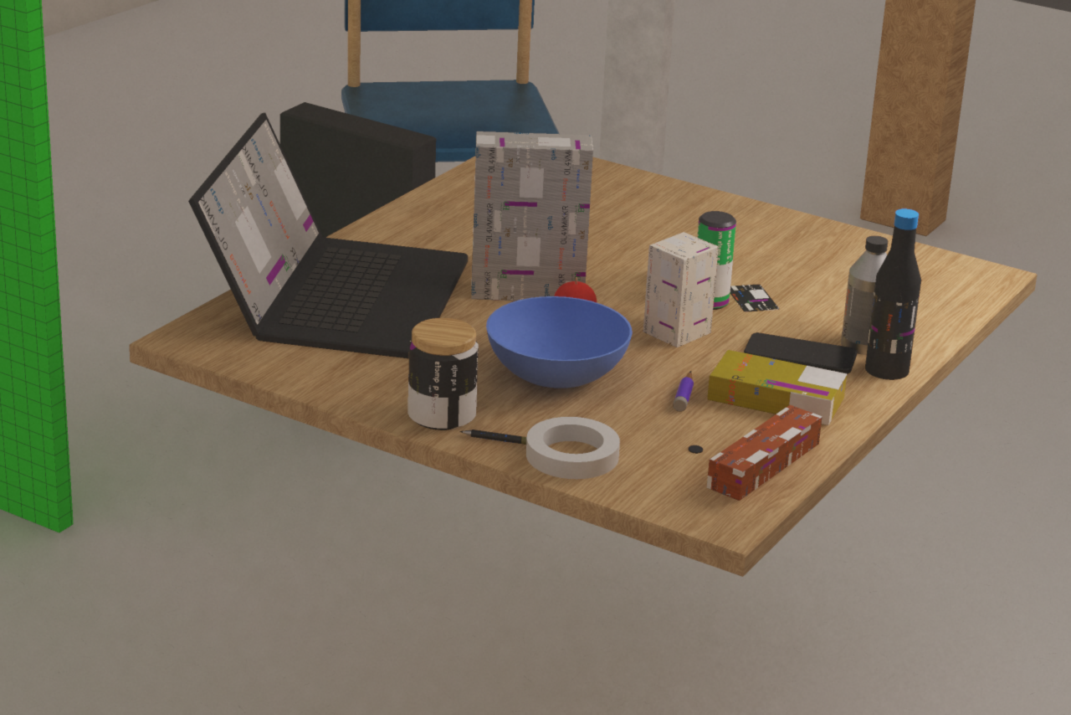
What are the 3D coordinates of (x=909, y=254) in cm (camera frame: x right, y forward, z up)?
(49.4, 292.3, 13.5)

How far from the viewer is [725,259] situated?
3.13 m

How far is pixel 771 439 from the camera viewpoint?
2.74 meters

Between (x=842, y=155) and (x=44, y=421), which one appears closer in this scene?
(x=44, y=421)

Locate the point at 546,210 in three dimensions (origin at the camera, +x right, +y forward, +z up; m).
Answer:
(0.016, 3.098, 0.205)

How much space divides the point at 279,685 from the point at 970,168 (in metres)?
2.91

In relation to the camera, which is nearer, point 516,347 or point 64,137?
point 516,347

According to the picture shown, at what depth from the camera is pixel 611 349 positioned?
2.98 m

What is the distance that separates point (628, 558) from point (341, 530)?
536 mm

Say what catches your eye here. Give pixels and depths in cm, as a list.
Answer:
- card (752, 298): 320.0 cm
- pen (496, 436): 278.7 cm

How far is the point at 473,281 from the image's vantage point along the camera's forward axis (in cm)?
314.6

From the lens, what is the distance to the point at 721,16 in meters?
6.96

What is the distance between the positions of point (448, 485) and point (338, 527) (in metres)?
0.26

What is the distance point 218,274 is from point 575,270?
83.09 inches

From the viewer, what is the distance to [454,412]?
9.175 feet

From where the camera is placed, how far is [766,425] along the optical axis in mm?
2772

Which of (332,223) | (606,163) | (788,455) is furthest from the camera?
(332,223)

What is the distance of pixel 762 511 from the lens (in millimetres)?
2663
